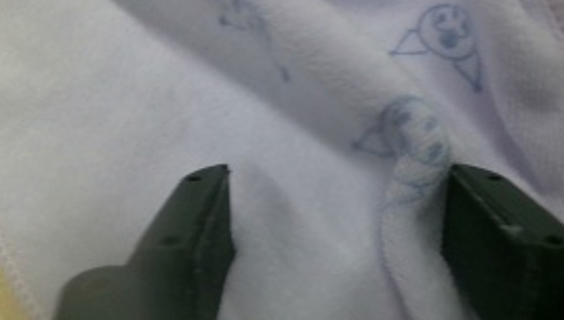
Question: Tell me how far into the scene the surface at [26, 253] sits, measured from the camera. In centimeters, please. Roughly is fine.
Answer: 11 centimeters

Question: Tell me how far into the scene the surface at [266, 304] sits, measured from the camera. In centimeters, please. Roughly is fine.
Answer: 9 centimeters

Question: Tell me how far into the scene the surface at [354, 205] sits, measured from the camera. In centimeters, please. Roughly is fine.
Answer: 10 centimeters

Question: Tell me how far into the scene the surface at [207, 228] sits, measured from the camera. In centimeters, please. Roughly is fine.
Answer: 8 centimeters

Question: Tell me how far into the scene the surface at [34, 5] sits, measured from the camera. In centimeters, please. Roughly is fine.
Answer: 16 centimeters

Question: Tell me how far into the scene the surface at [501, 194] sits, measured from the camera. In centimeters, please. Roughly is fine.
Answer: 8 centimeters

